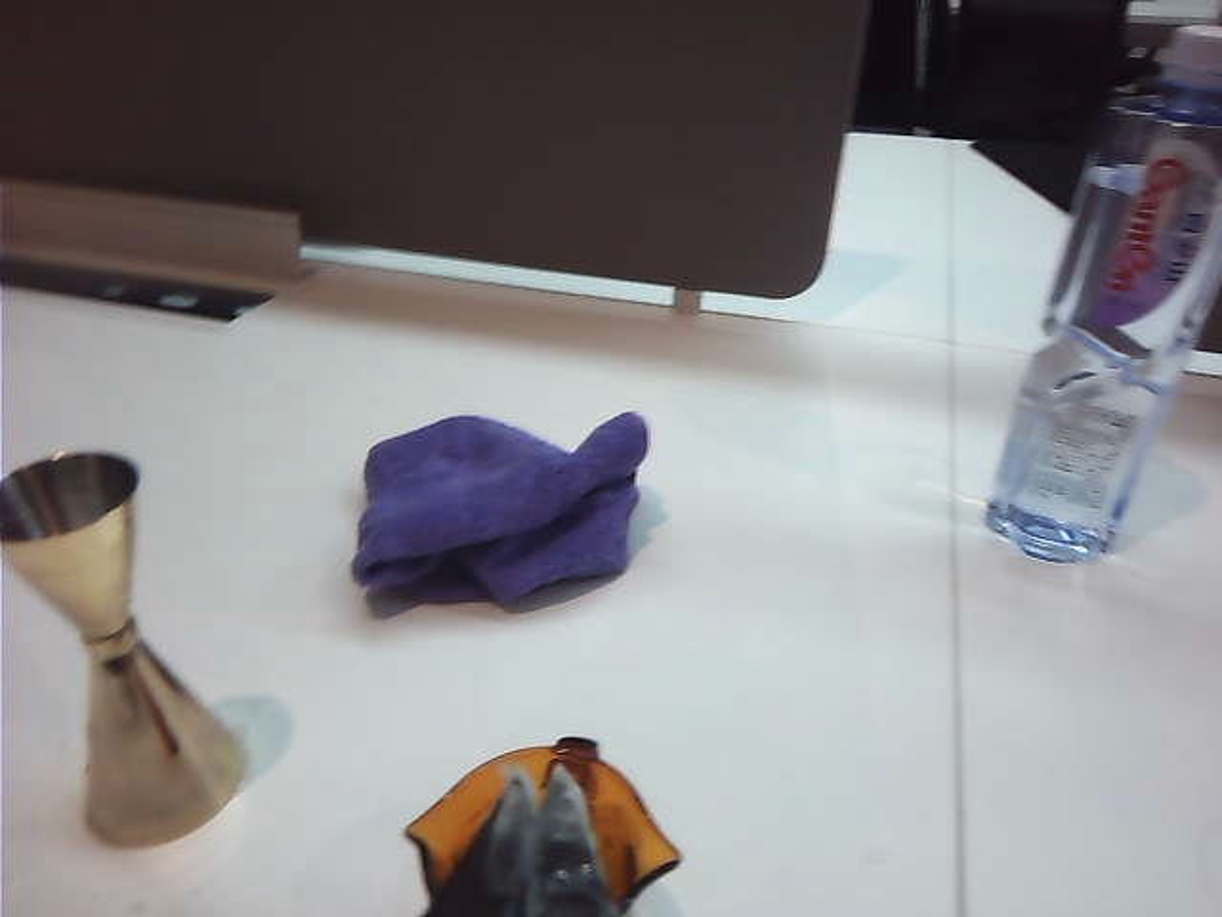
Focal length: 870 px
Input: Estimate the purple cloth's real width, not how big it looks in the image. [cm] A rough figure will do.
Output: roughly 12 cm
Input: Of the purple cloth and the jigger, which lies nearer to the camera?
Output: The nearer one is the jigger.
